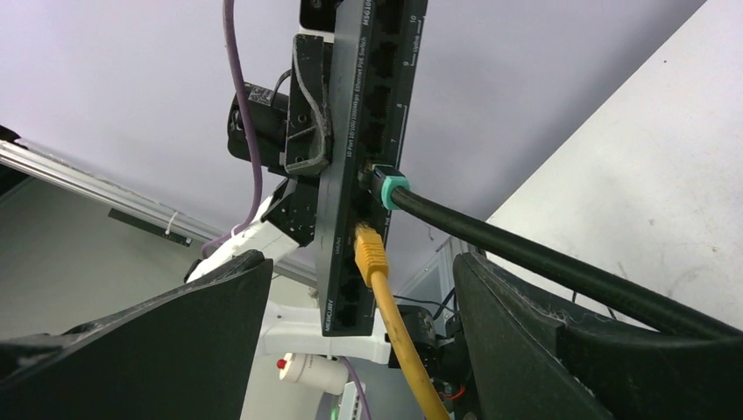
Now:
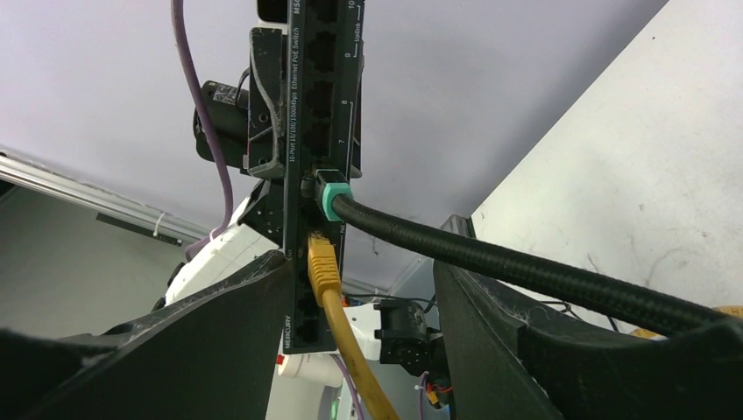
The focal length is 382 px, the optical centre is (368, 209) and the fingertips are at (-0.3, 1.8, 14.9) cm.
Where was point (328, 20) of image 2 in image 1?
[391, 32]
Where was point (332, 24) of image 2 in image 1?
[394, 35]
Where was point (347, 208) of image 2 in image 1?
[406, 199]
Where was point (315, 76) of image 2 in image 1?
[376, 81]
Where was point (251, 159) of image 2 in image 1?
[288, 157]
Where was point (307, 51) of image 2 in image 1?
[371, 58]
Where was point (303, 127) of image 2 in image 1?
[362, 126]
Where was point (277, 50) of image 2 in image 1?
[318, 56]
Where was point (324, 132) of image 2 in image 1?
[378, 131]
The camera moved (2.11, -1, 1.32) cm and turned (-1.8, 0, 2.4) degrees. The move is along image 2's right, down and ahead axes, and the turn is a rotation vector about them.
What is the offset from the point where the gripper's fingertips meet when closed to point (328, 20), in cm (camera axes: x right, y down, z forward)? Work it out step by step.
Match in image 1: (391, 32)
Lens distortion: small
With the camera's turn undone = (391, 32) rotated by (1.8, 0, -2.4) degrees = (384, 16)
Shift in x = 384 - 328 = 56 px
Pixels from centre = 384 - 368 = 16 px
Depth = (focal length · move right - pixels from centre · move ahead) / shift = (382 · 2.11 - 16 · 1.32) / 56 = (806.02 - 21.12) / 56 = 784.9 / 56 = 14.0 cm
Right of the camera = (x - centre x) · depth / focal length = (328 - 368) · 14.0 / 382 = -1.5 cm
Down from the camera = (y - centre y) · depth / focal length = (20 - 209) · 14.0 / 382 = -6.9 cm
Offset = (right, down, depth) - fingertips = (-1.5, -6.9, 14.0) - (-0.3, 1.8, 14.9) = (-1.2, -8.7, -0.9) cm
Is that point where the fingertips would close? no
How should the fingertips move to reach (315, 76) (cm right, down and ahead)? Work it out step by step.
Match in image 1: (376, 81)
Lens distortion: small
With the camera's turn undone = (376, 81) rotated by (1.8, 0, -2.4) degrees = (370, 67)
Shift in x = 370 - 315 = 55 px
Pixels from centre = 370 - 368 = 2 px
Depth = (focal length · move right - pixels from centre · move ahead) / shift = (382 · 2.11 - 2 · 1.32) / 55 = (806.02 - 2.64) / 55 = 803.38 / 55 = 14.6 cm
Right of the camera = (x - centre x) · depth / focal length = (315 - 368) · 14.6 / 382 = -2.0 cm
Down from the camera = (y - centre y) · depth / focal length = (76 - 209) · 14.6 / 382 = -5.1 cm
Offset = (right, down, depth) - fingertips = (-2.0, -5.1, 14.6) - (-0.3, 1.8, 14.9) = (-1.7, -6.9, -0.3) cm
Is that point where the fingertips would close? no
